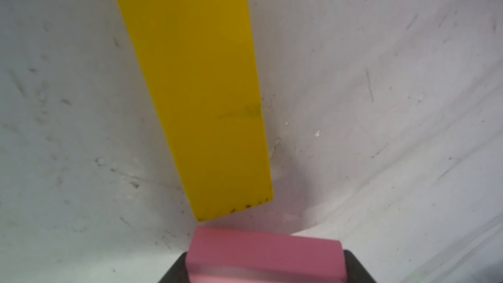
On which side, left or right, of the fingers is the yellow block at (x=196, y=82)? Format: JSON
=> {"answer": "left"}
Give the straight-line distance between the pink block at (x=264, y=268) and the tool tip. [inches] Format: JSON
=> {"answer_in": 0.6}
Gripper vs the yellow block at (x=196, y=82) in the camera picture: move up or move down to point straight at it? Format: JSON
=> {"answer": "up"}
